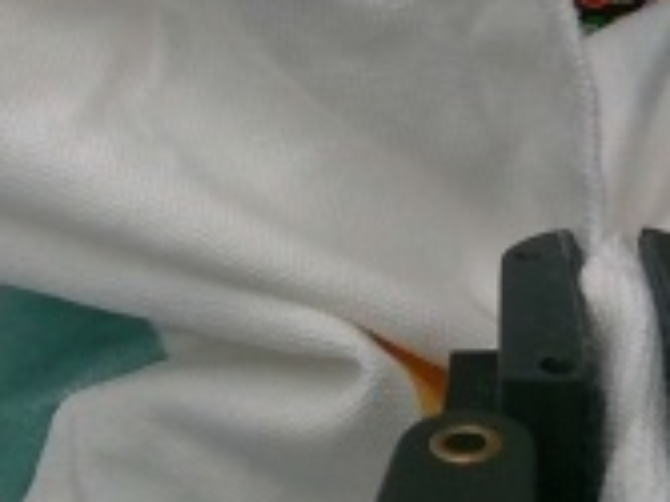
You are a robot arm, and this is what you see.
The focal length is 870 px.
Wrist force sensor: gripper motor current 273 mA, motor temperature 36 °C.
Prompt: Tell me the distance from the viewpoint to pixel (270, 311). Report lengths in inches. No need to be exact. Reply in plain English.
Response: Approximately 5 inches.

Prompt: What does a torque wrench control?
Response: How tightly a fastener is turned

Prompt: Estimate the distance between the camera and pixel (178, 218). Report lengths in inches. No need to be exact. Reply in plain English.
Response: Pixel (178, 218) sits about 5 inches away.

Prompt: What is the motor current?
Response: 273 mA

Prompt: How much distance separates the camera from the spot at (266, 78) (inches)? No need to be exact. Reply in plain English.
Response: It's 5 inches away.

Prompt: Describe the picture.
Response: A dark gripper pinches the edge of a folded white cloth, with patches of green and orange showing around it.

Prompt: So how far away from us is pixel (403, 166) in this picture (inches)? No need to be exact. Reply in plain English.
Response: Close to 5 inches.

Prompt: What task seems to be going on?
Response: Gripping and handling cloth

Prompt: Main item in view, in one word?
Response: Cloth

